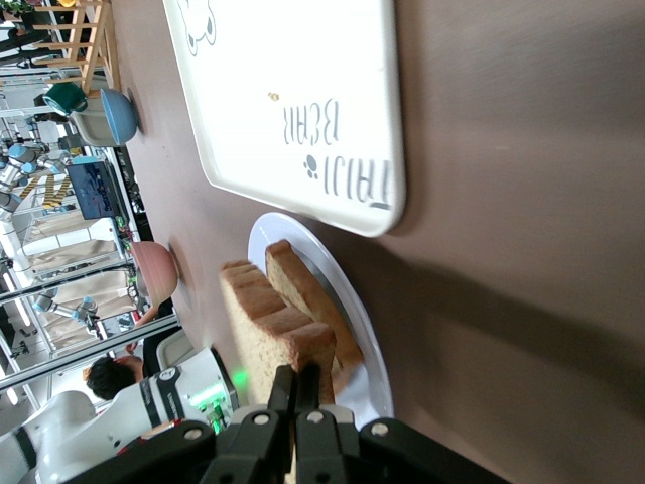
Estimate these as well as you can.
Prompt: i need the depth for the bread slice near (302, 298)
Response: 29 centimetres

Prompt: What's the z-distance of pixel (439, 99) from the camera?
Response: 19 centimetres

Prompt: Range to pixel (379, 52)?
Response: 21 centimetres

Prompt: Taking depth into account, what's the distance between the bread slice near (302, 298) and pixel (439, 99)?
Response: 16 centimetres

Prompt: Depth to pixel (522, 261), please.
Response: 18 centimetres

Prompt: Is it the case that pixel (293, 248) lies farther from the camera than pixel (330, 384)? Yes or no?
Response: yes

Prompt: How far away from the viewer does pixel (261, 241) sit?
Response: 36 centimetres

